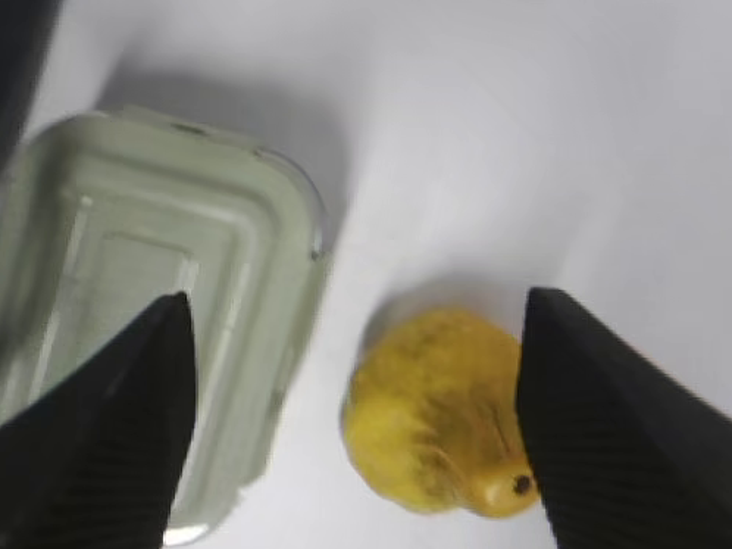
gap between jaw tips and the sage-green lunch box seen at <138, 292> in mm? Number only. Answer: 130
how far is the yellow pear seen at <432, 414> off the gripper line vertically in the hand cam
(in mm) Number only. Positive means up. Answer: -91
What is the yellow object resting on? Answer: It is resting on a white surface.
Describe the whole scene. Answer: A pale green container with rounded corners and a yellow, pear-like object sit on a white surface. Two dark gripper fingers reach in from the lower left and lower right, and the picture is somewhat blurry.
How far do the fingertips need to slide left or right to match up with the yellow pear seen at <432, 414> in mm? Number only. Positive means left. Answer: -27
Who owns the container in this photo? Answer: The photo can't show who owns it.
